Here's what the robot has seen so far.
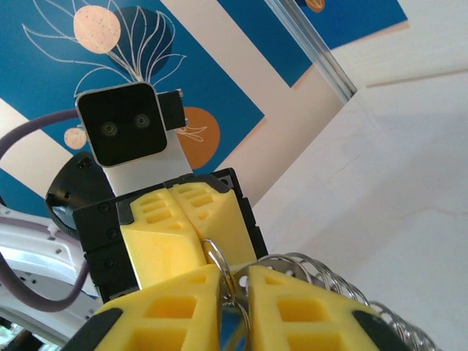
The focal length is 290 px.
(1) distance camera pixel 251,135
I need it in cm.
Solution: Approx. 80.1 centimeters.
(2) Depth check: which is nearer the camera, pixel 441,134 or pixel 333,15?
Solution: Pixel 441,134.
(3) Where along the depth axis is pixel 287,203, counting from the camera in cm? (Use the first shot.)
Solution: Approx. 65.8 centimeters.
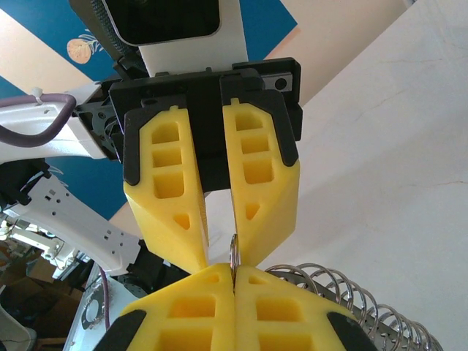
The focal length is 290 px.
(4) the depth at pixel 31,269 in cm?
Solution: Approx. 254.3 centimeters.
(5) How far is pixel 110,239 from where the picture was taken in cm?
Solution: Approx. 46.9 centimeters.
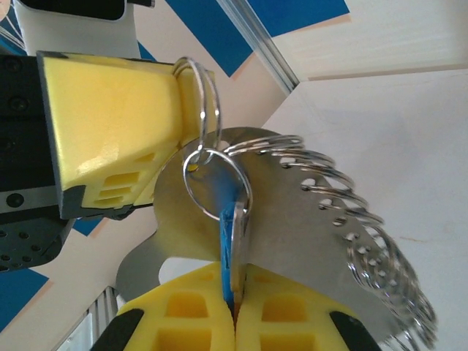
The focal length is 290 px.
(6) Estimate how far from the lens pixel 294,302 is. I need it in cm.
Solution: Approx. 7.0 centimeters.
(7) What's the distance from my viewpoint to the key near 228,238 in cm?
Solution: Approx. 7.2 centimeters.
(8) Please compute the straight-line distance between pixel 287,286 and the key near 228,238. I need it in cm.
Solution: Approx. 2.0 centimeters.
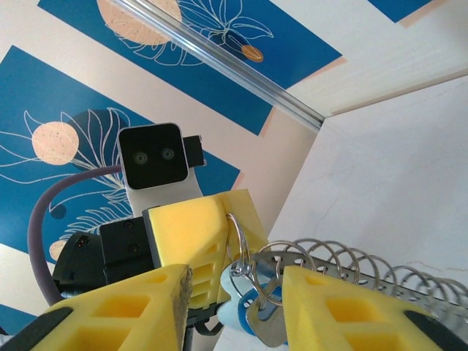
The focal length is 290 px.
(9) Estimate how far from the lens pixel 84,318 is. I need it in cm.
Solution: Approx. 6.1 centimeters.
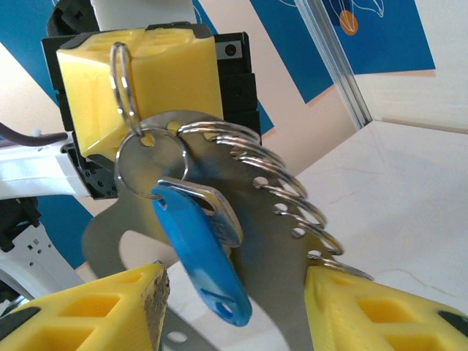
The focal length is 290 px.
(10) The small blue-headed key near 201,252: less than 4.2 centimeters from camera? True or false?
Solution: False.
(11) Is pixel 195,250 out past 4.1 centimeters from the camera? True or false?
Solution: True.
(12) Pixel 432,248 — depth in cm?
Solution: Approx. 40.0 centimeters.
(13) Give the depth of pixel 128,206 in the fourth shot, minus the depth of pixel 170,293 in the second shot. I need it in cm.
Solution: 64.8 centimeters.
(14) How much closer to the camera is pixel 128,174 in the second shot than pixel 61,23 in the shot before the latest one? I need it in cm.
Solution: 57.0 centimeters.
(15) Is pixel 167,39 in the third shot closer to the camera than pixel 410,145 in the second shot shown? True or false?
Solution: False.
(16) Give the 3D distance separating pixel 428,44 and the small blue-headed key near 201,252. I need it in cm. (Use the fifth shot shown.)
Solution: Approx. 62.6 centimeters.
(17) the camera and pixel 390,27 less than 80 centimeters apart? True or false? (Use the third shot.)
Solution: True.
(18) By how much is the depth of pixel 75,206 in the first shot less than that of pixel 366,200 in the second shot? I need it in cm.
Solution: 16.5 centimeters.
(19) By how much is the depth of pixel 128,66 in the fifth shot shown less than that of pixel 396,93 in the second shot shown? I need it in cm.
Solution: 39.7 centimeters.
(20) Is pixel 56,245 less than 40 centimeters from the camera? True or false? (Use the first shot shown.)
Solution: True.
